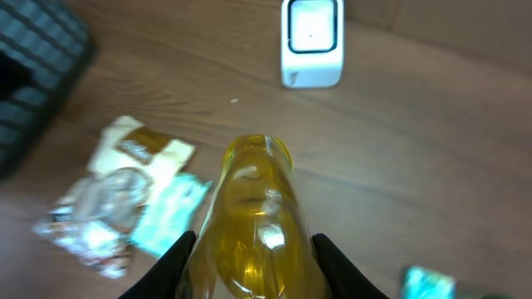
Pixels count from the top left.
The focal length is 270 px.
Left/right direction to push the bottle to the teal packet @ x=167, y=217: left.
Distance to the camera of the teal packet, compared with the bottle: farther.
